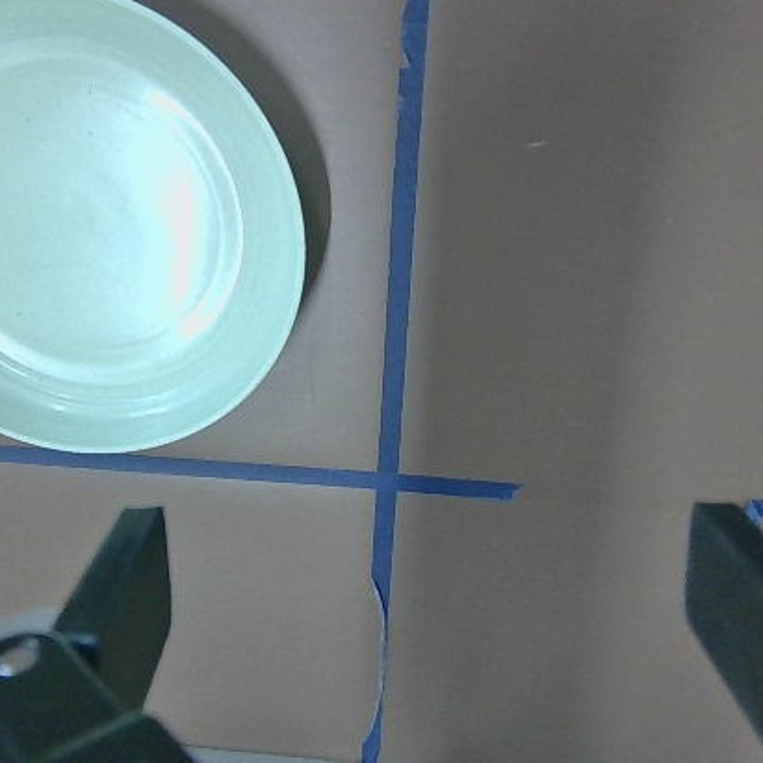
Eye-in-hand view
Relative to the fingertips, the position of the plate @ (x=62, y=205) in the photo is higher.
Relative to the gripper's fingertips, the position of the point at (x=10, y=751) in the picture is lower.
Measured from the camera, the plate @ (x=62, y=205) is 14 inches away.
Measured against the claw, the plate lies left.
